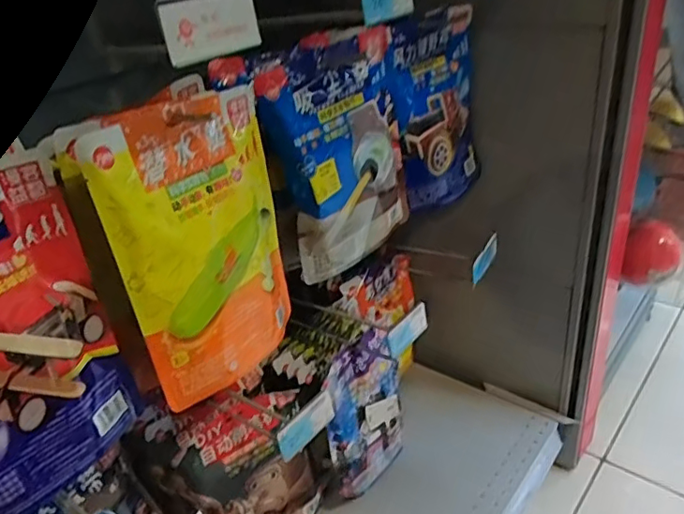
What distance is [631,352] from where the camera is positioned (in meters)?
1.533

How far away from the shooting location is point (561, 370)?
3.871 feet

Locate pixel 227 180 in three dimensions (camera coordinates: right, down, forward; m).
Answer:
(-0.107, -0.071, 0.524)

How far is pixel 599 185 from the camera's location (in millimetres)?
923

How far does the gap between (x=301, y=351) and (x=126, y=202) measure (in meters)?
0.460

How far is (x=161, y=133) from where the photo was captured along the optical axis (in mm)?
468

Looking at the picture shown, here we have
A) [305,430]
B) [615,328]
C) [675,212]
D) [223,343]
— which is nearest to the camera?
[223,343]

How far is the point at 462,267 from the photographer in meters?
0.968

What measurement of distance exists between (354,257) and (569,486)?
71.5cm

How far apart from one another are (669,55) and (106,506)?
145.5 centimetres

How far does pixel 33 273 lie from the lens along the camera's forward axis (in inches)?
16.80

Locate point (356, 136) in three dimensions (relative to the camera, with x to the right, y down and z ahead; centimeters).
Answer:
(1.7, -14.4, 67.1)

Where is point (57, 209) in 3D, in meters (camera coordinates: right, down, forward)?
(-0.215, -0.036, 0.426)

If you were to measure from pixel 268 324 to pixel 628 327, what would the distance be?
1250 millimetres

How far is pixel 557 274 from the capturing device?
3.473 ft

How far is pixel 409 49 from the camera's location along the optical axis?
0.761 meters

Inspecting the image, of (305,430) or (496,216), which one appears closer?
(305,430)

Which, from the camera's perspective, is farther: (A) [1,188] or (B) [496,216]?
(B) [496,216]

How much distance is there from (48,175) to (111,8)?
0.401m

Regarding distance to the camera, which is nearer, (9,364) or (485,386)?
(9,364)

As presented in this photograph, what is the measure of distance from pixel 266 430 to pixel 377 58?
0.499 meters

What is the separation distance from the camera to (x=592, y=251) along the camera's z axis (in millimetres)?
1034

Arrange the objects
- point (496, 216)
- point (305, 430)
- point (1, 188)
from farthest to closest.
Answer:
point (496, 216), point (305, 430), point (1, 188)
